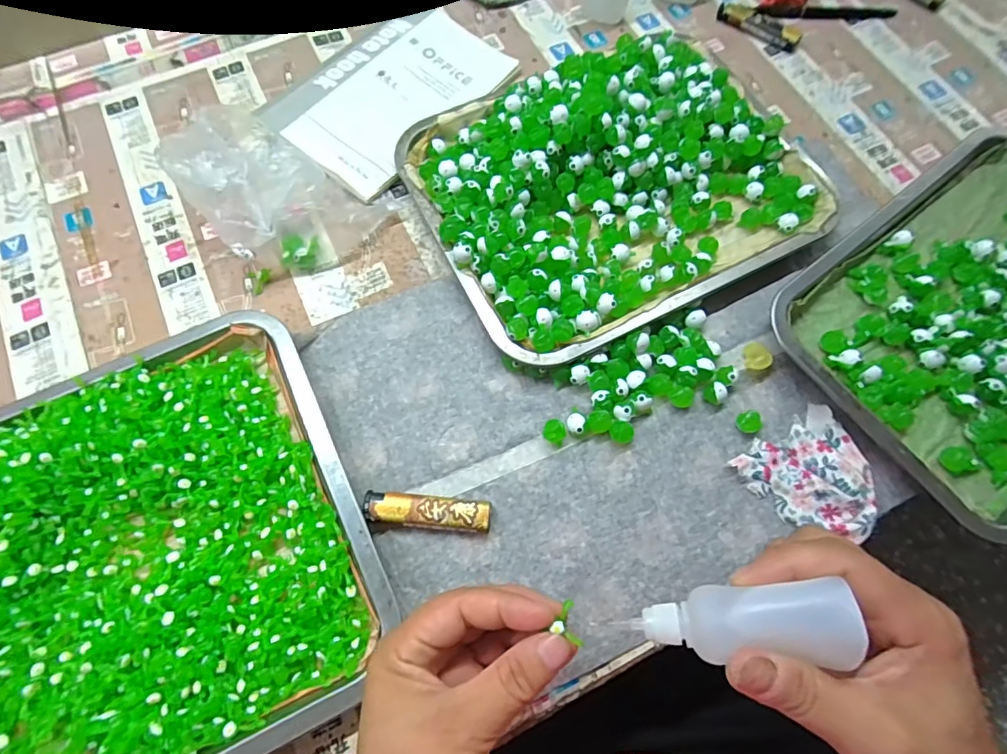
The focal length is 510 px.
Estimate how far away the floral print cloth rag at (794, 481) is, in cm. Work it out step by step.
Endpoints: (780, 440), (866, 541)
Real span ≈ 8.7 cm
Span in pixels = √((866 - 780)² + (541 - 440)²) = 133 px
Depth = focal length · real span / span in pixels = 510 · 8.7 / 133 = 33.4 cm
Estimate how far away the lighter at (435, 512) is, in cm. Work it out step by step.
Endpoints: (363, 506), (490, 518)
Real span ≈ 8.2 cm
Span in pixels = √((490 - 363)² + (518 - 506)²) = 128 px
Depth = focal length · real span / span in pixels = 510 · 8.2 / 128 = 32.7 cm
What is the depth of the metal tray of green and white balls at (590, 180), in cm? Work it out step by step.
Endpoints: (454, 275), (778, 118)
Real span ≈ 27.9 cm
Span in pixels = √((778 - 454)² + (275 - 118)²) = 360 px
Depth = focal length · real span / span in pixels = 510 · 27.9 / 360 = 39.5 cm
